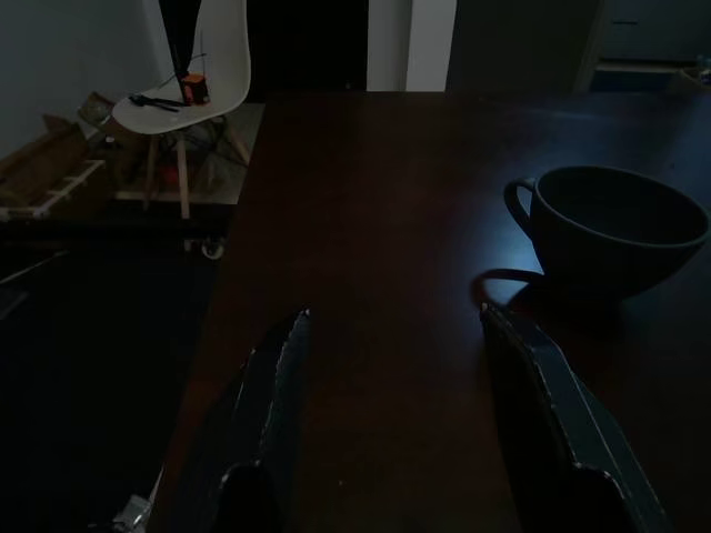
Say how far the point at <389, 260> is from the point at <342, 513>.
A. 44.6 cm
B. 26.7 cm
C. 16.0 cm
C
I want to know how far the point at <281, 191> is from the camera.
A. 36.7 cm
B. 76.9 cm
A
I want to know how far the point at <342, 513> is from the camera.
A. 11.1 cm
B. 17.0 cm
B
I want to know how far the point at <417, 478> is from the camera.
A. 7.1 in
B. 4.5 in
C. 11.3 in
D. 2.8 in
A
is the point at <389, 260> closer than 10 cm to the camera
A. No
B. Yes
A
